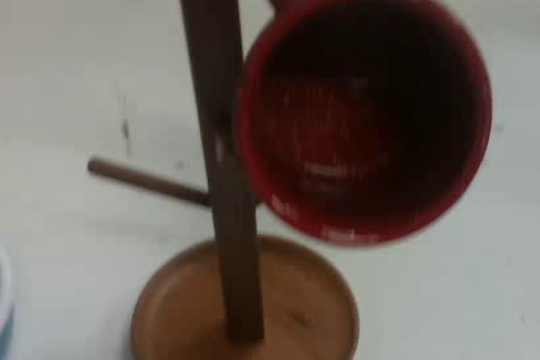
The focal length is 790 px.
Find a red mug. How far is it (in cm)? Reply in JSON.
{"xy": [364, 102], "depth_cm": 38.1}
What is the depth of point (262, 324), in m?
0.500
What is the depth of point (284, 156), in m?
0.384
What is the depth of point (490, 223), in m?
0.596
